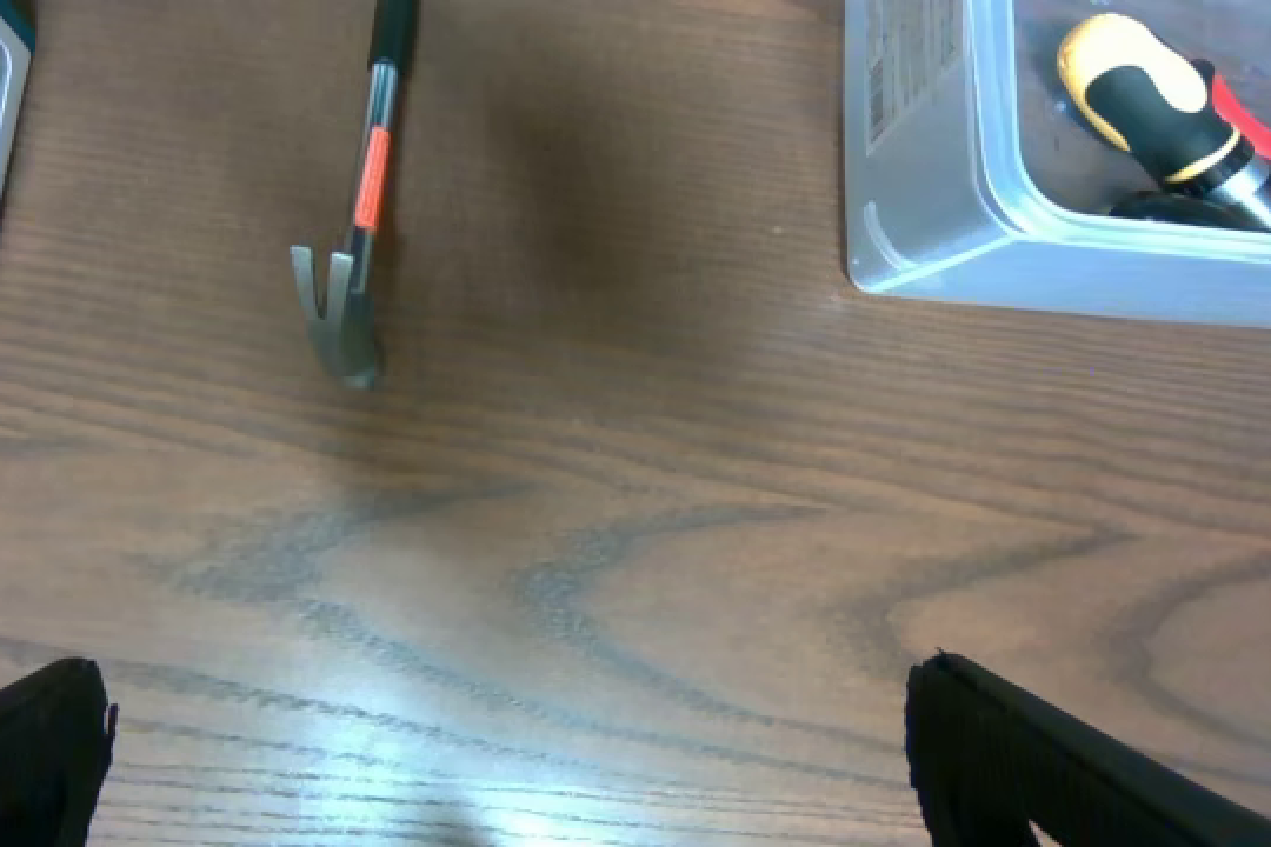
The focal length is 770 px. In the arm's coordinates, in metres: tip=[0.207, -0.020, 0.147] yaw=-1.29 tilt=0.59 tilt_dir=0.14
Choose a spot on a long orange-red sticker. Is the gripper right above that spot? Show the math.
Long orange-red sticker: pixel (375, 168)
Where the gripper would land: (481, 587)
Offset right in the picture: about -0.036 m
Offset up in the picture: about 0.130 m
Picture right, in the arm's axes = (cos(yaw), sin(yaw)) = (cos(-1.29), sin(-1.29)) = (0.277, -0.961)
Picture up, in the arm's axes = (-sin(yaw), cos(yaw)) = (0.961, 0.277)
Move = offset right * picture right + offset up * picture up = -0.036 * (0.277, -0.961) + 0.130 * (0.961, 0.277) = (0.115, 0.071) m
Target = tip + move = (0.207, -0.020) + (0.115, 0.071) = (0.322, 0.051) m
Length of the move = sqrt(0.115^2 + 0.071^2) = 0.135 m
Lined up (within 0.02 m)? 0.135 >= 0.02, so no
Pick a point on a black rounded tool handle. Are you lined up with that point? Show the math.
Black rounded tool handle: pixel (1140, 90)
Where the gripper would land: (481, 587)
Offset right in the picture: about 0.222 m
Offset up in the picture: about 0.170 m
Picture right, in the arm's axes = (cos(yaw), sin(yaw)) = (cos(-1.29), sin(-1.29)) = (0.277, -0.961)
Picture up, in the arm's axes = (-sin(yaw), cos(yaw)) = (0.961, 0.277)
Move = offset right * picture right + offset up * picture up = 0.222 * (0.277, -0.961) + 0.170 * (0.961, 0.277) = (0.225, -0.166) m
Target = tip + move = (0.207, -0.020) + (0.225, -0.166) = (0.432, -0.186) m
Length of the move = sqrt(0.225^2 + (-0.166)^2) = 0.280 m
Lined up (within 0.02 m)? 0.280 >= 0.02, so no
